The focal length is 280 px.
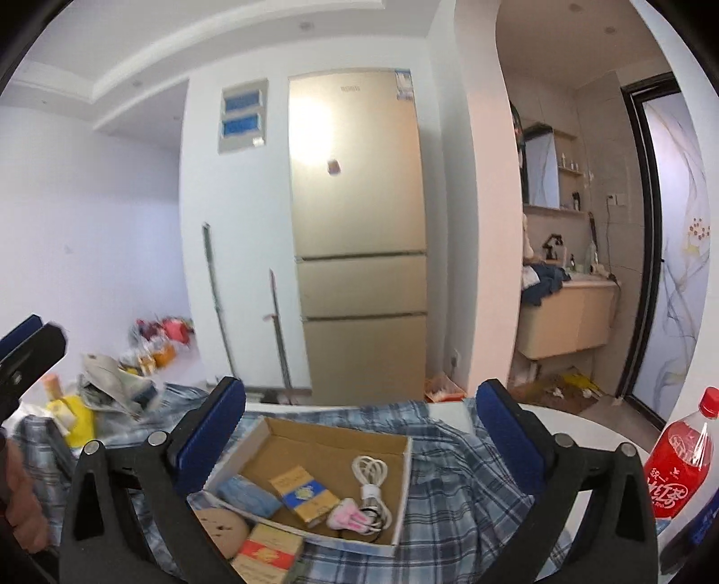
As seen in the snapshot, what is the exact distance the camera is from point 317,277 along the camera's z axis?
107.4cm

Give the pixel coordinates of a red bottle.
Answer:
(681, 463)

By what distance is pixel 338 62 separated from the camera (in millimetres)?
1253

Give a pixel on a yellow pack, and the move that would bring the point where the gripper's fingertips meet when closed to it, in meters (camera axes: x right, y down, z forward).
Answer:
(306, 494), offset (-0.065, 0.205, 0.146)

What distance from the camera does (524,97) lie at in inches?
48.85

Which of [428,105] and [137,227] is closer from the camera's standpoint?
[428,105]

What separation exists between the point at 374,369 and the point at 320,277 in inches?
17.73

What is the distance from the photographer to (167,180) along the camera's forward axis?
258.1cm

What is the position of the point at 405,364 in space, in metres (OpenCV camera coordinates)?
(0.200, 0.274, 1.150)

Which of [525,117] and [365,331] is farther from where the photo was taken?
[525,117]

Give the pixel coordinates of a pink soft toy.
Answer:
[346,519]

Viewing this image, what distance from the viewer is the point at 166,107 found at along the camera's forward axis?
1.559 metres

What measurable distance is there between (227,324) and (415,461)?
161.9 cm

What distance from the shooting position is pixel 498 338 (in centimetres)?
120.5

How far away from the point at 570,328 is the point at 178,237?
3.974m

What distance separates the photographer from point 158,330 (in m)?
2.268

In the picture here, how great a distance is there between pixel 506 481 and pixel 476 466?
4.6 centimetres

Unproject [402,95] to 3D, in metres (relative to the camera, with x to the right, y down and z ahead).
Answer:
(0.179, -0.825, 0.884)

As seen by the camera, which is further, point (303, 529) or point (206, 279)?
point (206, 279)

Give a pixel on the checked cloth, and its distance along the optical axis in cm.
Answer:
[454, 490], 28.0 cm

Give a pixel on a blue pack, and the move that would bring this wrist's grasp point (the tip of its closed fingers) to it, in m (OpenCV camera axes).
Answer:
[247, 494], offset (-0.138, 0.205, 0.129)

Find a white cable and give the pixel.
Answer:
(371, 472)

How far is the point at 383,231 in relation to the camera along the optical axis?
1026 mm
